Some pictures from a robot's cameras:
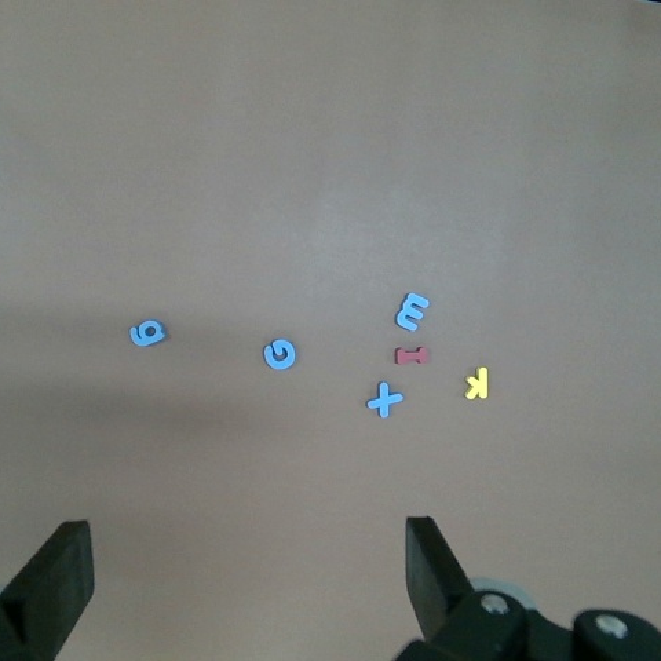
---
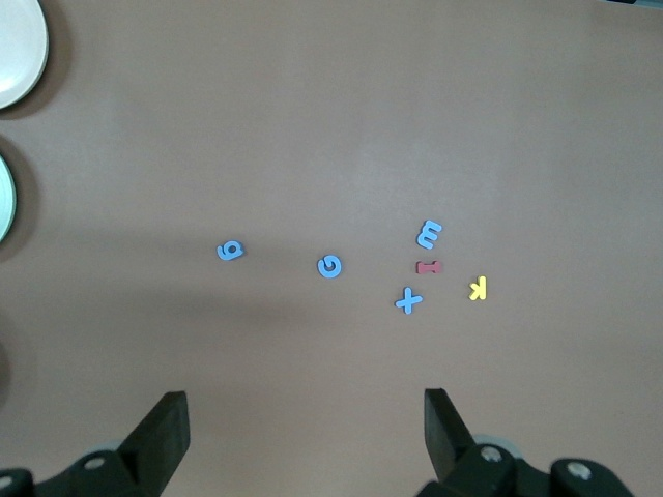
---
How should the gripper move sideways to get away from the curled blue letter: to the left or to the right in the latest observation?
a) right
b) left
a

